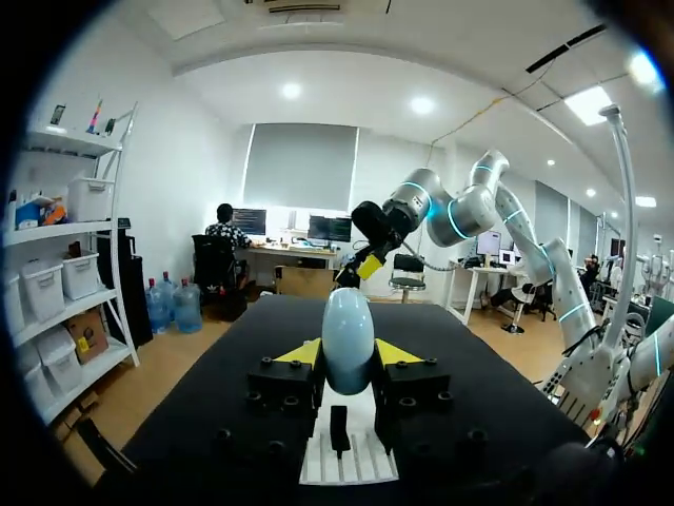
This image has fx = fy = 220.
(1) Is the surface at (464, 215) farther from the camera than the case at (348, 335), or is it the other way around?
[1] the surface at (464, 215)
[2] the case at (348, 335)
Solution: [1]
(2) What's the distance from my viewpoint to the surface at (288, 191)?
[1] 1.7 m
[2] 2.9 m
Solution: [2]
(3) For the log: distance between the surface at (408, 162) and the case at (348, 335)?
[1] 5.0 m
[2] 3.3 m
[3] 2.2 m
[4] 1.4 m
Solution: [2]
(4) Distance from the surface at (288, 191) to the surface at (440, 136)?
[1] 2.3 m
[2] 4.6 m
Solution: [1]
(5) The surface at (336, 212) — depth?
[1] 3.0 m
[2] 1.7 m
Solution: [1]
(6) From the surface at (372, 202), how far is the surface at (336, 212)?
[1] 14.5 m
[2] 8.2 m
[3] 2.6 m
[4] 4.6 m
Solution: [3]
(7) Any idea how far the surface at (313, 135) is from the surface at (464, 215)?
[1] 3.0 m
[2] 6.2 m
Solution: [1]
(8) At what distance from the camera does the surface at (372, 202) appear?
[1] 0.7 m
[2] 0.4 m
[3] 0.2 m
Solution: [2]
